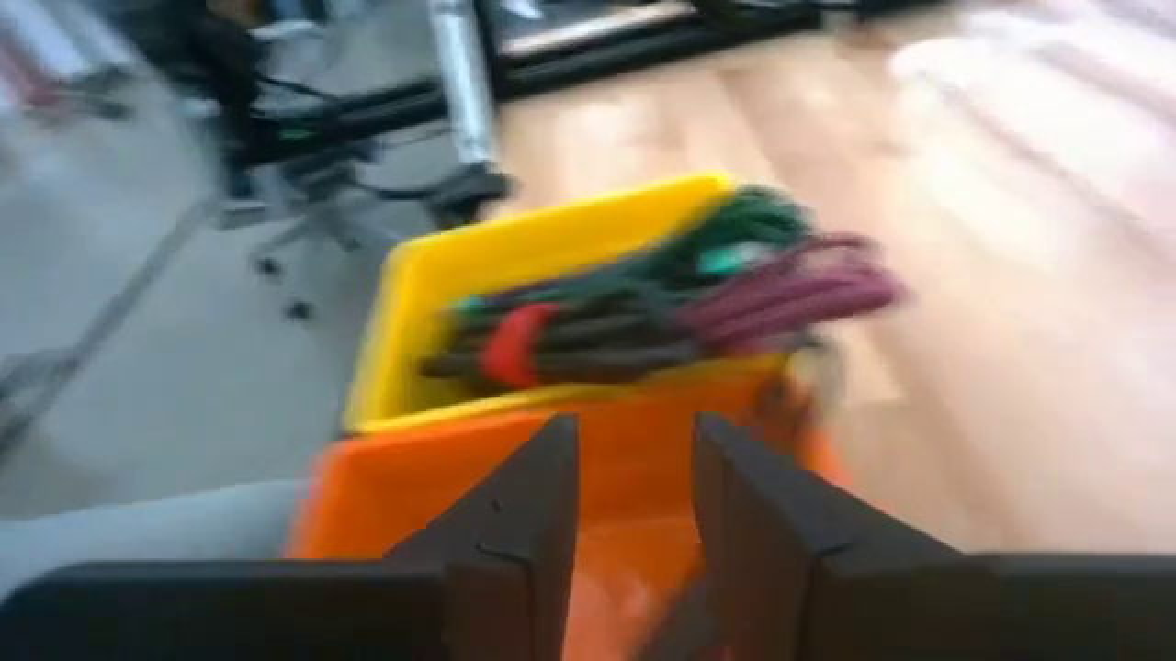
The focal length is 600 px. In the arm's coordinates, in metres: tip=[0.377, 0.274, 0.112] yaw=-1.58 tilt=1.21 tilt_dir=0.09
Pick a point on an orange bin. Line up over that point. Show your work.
Orange bin: at (397, 474)
Spot straight below the gripper: (700, 632)
Offset right in the picture: about -0.089 m
Offset up in the picture: about 0.046 m
Picture right, in the arm's axes = (cos(yaw), sin(yaw)) = (cos(-1.58), sin(-1.58)) = (-0.009, -1.000)
Picture up, in the arm's axes = (-sin(yaw), cos(yaw)) = (1.000, -0.009)
Move = offset right * picture right + offset up * picture up = -0.089 * (-0.009, -1.000) + 0.046 * (1.000, -0.009) = (0.047, 0.089) m
Target = tip + move = (0.377, 0.274) + (0.047, 0.089) = (0.424, 0.363) m
Length of the move = sqrt(0.047^2 + 0.089^2) = 0.101 m
Lined up before the move (within 0.02 m)? 0.101 >= 0.02, so no
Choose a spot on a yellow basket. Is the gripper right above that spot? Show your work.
Yellow basket: at (497, 256)
Spot straight below the gripper: (700, 632)
Offset right in the picture: about -0.065 m
Offset up in the picture: about 0.158 m
Picture right, in the arm's axes = (cos(yaw), sin(yaw)) = (cos(-1.58), sin(-1.58)) = (-0.009, -1.000)
Picture up, in the arm's axes = (-sin(yaw), cos(yaw)) = (1.000, -0.009)
Move = offset right * picture right + offset up * picture up = -0.065 * (-0.009, -1.000) + 0.158 * (1.000, -0.009) = (0.159, 0.064) m
Target = tip + move = (0.377, 0.274) + (0.159, 0.064) = (0.536, 0.338) m
Length of the move = sqrt(0.159^2 + 0.064^2) = 0.171 m
Lined up (within 0.02 m)? 0.171 >= 0.02, so no
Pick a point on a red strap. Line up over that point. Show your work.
Red strap: at (508, 355)
Spot straight below the gripper: (700, 632)
Offset right in the picture: about -0.045 m
Offset up in the picture: about 0.070 m
Picture right, in the arm's axes = (cos(yaw), sin(yaw)) = (cos(-1.58), sin(-1.58)) = (-0.009, -1.000)
Picture up, in the arm's axes = (-sin(yaw), cos(yaw)) = (1.000, -0.009)
Move = offset right * picture right + offset up * picture up = -0.045 * (-0.009, -1.000) + 0.070 * (1.000, -0.009) = (0.070, 0.044) m
Target = tip + move = (0.377, 0.274) + (0.070, 0.044) = (0.447, 0.318) m
Length of the move = sqrt(0.070^2 + 0.044^2) = 0.083 m
Lined up before the move (within 0.02 m)? 0.083 >= 0.02, so no
